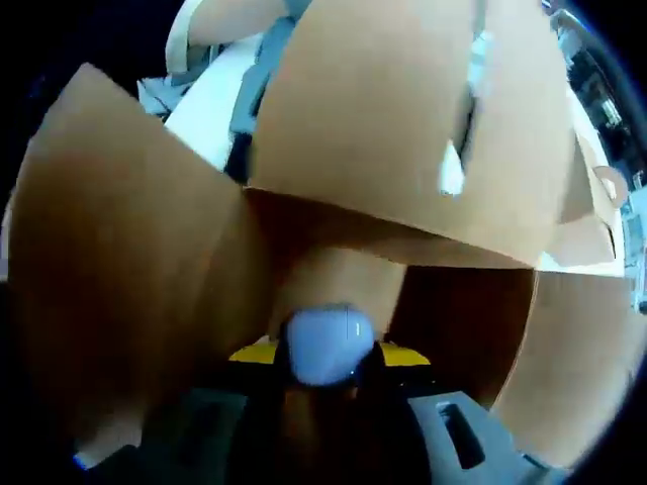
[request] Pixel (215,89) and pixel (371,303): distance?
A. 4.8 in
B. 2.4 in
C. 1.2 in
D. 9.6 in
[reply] D. 9.6 in
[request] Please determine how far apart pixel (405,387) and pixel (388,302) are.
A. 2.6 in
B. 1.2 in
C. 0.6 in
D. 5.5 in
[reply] A. 2.6 in
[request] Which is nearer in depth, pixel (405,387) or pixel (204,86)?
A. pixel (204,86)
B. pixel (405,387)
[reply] B. pixel (405,387)
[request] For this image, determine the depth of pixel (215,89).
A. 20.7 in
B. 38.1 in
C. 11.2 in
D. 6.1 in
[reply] D. 6.1 in
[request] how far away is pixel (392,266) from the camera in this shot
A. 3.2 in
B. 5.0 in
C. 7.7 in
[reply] B. 5.0 in
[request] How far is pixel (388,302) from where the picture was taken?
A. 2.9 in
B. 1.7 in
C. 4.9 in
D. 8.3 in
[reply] C. 4.9 in
